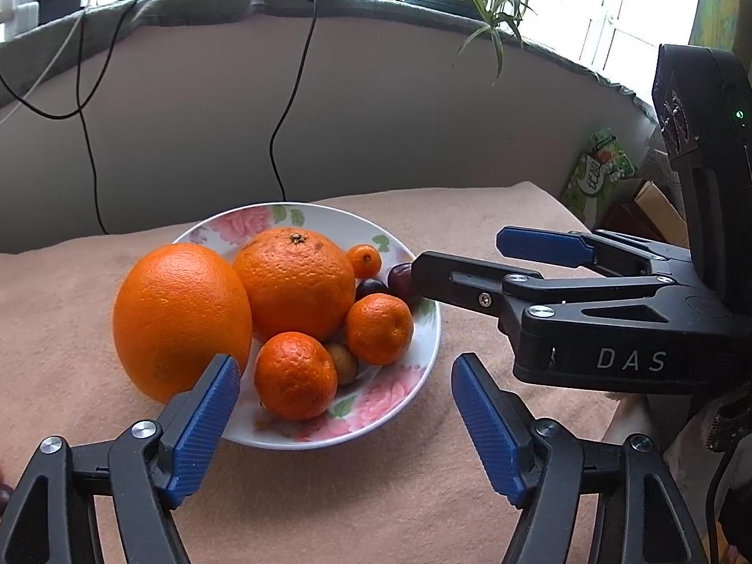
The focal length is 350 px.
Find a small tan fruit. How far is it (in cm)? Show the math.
Pixel: (344, 361)
Edges: (338, 343), (351, 382)
Apparent size = sqrt((351 - 338)**2 + (382 - 343)**2) = 41 px
Real size ~ 2.2 cm
Distance = focal length * real size / apparent size = 350 * 2.2 / 41 = 18.8 cm
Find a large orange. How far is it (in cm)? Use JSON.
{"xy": [182, 309], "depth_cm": 12.0}
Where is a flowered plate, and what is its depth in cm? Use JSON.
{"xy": [363, 405], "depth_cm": 16.3}
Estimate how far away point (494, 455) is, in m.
0.074
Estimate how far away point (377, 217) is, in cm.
31.7
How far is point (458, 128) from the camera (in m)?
0.498
